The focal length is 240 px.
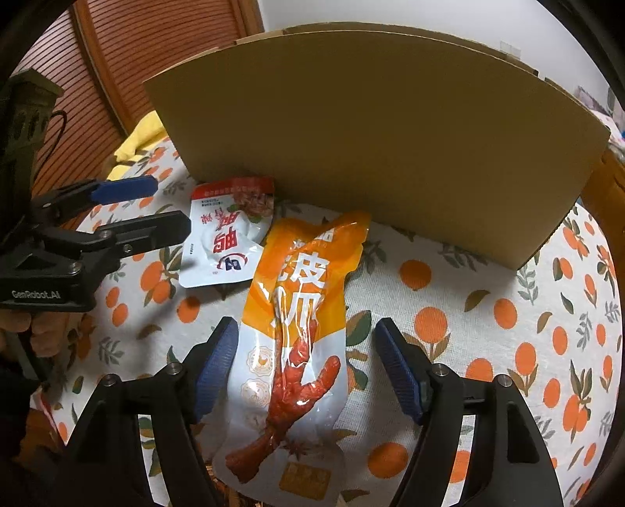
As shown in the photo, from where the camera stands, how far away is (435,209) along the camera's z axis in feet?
0.41

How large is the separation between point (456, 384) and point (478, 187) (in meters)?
0.09

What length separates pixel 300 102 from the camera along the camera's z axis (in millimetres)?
103

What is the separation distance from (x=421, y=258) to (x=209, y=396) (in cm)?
13.7

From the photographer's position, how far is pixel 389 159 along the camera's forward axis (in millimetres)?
111

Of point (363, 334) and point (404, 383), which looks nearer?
point (404, 383)

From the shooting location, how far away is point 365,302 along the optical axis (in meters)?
0.13

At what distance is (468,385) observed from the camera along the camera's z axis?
0.06m

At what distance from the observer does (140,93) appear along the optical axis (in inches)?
19.80

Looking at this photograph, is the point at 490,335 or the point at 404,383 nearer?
the point at 404,383

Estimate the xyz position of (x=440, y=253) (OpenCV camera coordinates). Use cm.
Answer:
(8.8, -0.3, 14.0)

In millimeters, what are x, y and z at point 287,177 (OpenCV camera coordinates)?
(-13, -57, 161)

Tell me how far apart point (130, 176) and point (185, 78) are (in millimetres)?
250

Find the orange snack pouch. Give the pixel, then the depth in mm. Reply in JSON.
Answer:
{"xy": [297, 312], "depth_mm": 116}

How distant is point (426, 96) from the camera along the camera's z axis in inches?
2.85

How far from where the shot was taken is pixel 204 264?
140mm

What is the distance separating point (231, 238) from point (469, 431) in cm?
18.1

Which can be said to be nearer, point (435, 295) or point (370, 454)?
point (370, 454)
